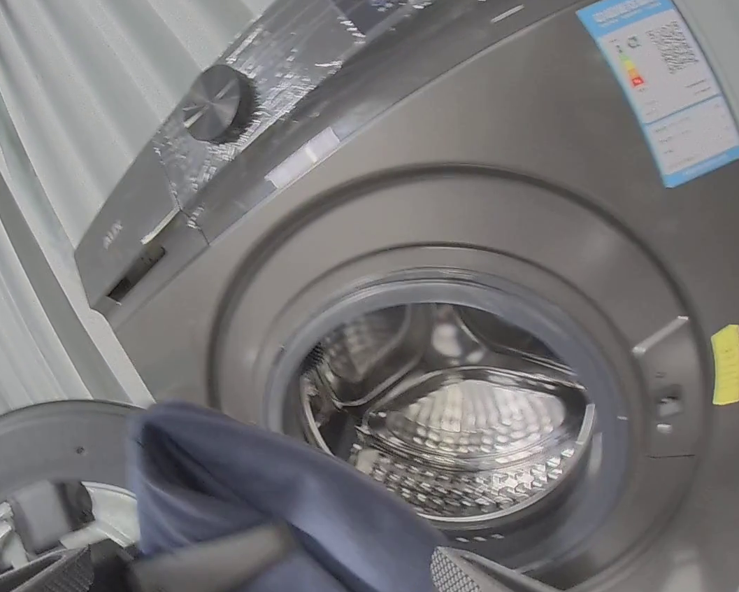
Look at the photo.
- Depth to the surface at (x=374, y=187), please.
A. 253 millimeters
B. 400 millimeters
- A. 253 millimeters
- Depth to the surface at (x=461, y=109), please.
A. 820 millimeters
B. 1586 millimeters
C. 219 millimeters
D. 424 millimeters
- C. 219 millimeters
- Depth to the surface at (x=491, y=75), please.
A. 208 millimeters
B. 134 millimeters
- A. 208 millimeters
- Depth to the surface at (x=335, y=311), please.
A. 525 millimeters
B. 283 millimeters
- B. 283 millimeters
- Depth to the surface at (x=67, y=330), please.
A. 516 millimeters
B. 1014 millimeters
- B. 1014 millimeters
